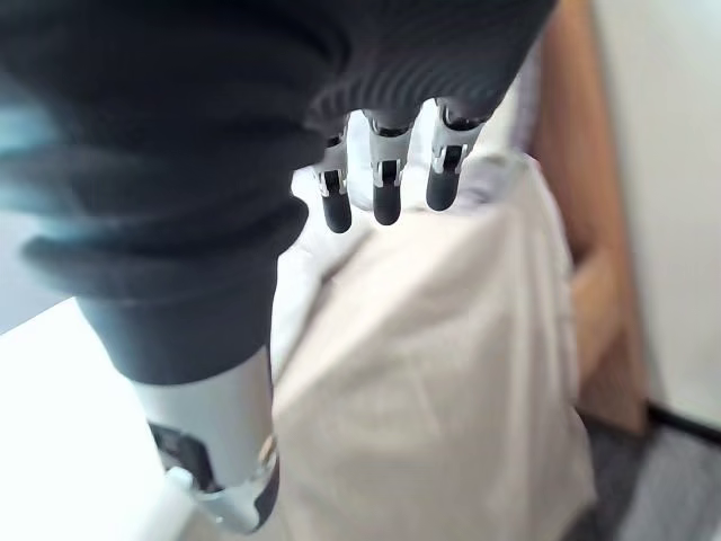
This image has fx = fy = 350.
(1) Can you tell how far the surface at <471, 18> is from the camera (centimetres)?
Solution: The camera is 6.4 cm from the surface at <471, 18>.
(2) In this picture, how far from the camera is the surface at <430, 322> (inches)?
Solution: 17.4 in, roughly.
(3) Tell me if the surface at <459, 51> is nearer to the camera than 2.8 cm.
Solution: no
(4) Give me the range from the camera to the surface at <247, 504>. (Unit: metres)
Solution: The depth is 0.107 m.
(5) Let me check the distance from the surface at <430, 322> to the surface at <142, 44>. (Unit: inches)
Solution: Straight line: 16.8 in.
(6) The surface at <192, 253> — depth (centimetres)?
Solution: It's about 6.2 cm away.
